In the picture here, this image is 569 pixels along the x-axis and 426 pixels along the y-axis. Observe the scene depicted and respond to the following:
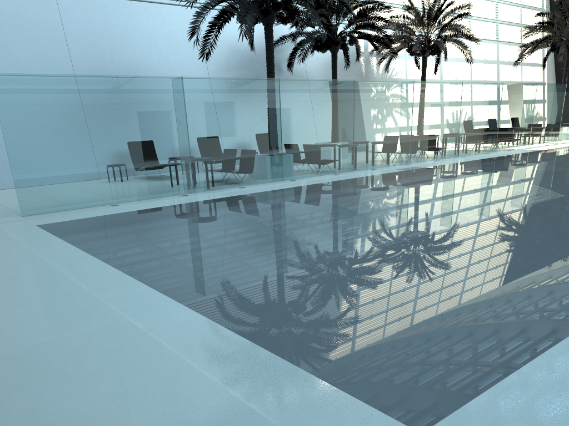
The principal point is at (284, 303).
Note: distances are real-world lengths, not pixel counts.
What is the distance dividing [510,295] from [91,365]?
3771mm

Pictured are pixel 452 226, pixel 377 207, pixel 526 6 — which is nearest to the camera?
pixel 452 226

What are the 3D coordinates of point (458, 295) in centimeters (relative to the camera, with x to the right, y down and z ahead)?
(168, -7, 468)

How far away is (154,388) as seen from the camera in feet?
10.5

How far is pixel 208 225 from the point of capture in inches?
331

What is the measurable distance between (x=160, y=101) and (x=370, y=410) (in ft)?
33.3

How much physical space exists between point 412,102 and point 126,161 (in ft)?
33.2

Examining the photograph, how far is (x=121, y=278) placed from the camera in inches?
222

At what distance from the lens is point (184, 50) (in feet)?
58.7

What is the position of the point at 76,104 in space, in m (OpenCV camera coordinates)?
(-4.25, -4.07, 9.90)

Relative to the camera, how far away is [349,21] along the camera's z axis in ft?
62.7

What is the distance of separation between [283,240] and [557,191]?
679cm

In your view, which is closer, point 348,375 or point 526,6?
point 348,375

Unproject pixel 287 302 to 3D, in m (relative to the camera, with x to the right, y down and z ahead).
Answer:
(0.02, -0.01, 4.71)

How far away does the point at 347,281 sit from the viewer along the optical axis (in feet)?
17.1

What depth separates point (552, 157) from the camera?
17.2 meters

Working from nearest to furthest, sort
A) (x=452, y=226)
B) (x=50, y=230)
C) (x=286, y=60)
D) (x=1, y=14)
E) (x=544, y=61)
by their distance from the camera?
(x=452, y=226) → (x=50, y=230) → (x=1, y=14) → (x=286, y=60) → (x=544, y=61)

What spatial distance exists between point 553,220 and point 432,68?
74.2ft

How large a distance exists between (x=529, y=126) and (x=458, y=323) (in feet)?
69.8

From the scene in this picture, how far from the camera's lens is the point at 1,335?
4.11m

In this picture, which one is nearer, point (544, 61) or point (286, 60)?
point (286, 60)

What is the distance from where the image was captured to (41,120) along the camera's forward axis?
958 centimetres
